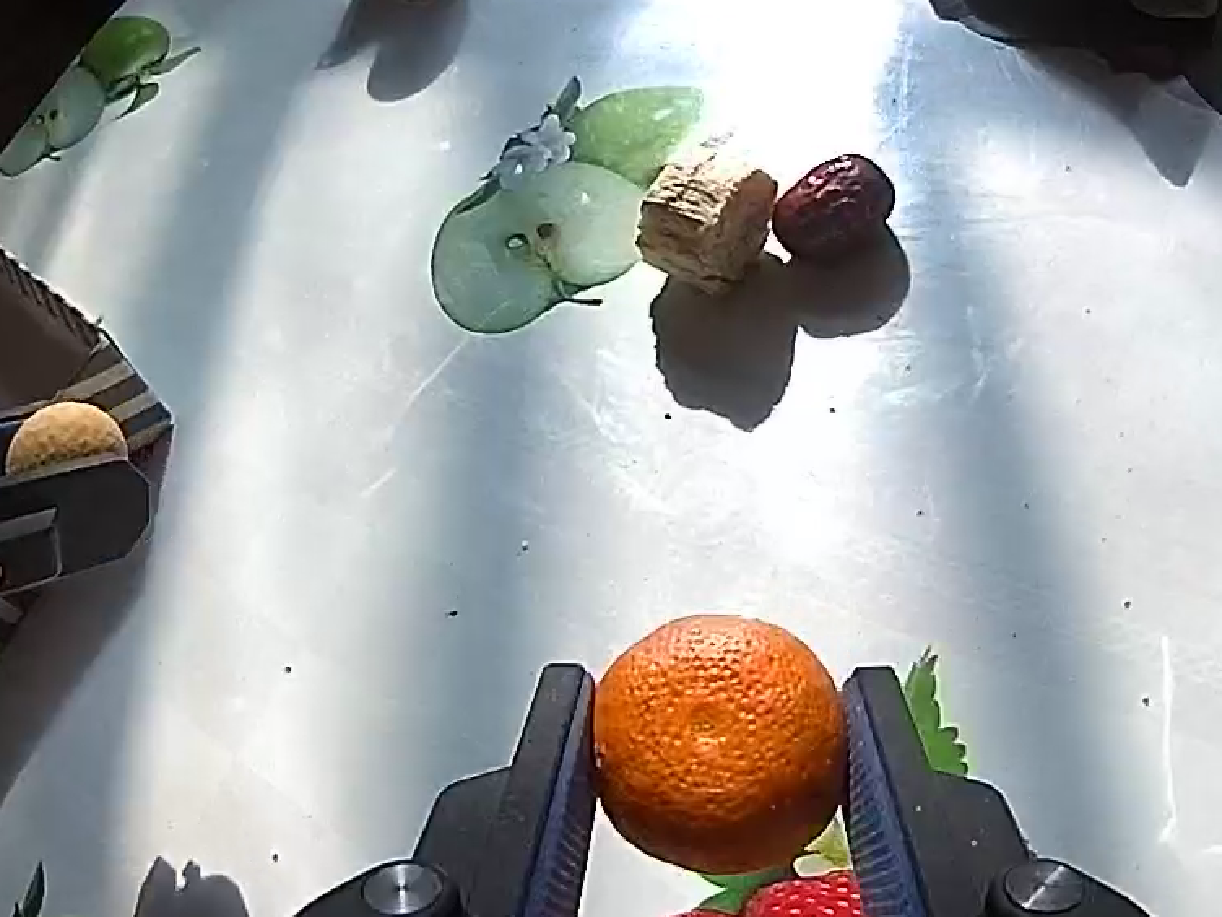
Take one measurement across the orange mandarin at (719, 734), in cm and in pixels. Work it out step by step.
Real span: about 3.0 cm
Opposite edges: (719, 615), (719, 877)
Span in the image = 877 - 615 = 262 px
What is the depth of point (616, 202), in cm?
24.8
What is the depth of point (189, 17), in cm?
36.5
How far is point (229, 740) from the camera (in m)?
0.191
